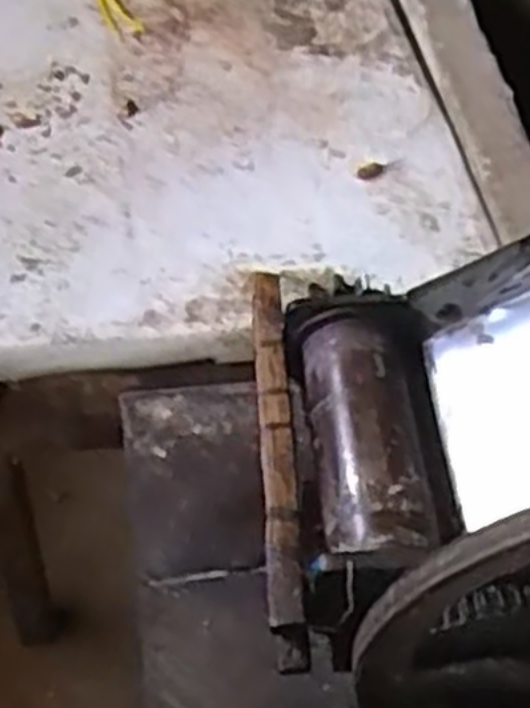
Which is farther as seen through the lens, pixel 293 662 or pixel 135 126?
pixel 135 126

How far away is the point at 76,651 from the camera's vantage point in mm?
1287

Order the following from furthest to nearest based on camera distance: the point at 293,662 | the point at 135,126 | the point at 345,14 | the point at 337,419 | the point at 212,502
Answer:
1. the point at 345,14
2. the point at 135,126
3. the point at 212,502
4. the point at 337,419
5. the point at 293,662

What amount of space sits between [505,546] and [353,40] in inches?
38.26

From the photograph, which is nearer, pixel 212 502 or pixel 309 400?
pixel 309 400

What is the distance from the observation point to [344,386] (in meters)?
0.539

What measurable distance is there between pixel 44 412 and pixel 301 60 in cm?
53.9

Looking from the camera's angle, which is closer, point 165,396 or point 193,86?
point 165,396

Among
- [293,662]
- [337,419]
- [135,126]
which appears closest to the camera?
[293,662]

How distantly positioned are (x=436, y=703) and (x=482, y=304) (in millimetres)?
219

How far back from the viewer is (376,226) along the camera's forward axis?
1.009 meters

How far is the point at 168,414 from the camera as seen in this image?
816 millimetres

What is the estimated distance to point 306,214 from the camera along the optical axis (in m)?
1.017

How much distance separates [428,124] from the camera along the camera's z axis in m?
1.123

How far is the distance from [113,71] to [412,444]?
770 millimetres

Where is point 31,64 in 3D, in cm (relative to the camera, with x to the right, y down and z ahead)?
(-26.6, -32.8, 115.6)

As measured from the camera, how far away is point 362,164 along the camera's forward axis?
1.060 metres

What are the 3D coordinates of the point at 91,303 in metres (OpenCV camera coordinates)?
(-0.159, -0.046, 0.920)

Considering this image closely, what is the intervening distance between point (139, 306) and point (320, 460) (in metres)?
0.436

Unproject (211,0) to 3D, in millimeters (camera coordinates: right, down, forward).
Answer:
(-68, -446, 1279)

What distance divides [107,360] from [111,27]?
0.505m

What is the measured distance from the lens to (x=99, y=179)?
1029 mm

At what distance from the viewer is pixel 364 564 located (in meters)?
0.454
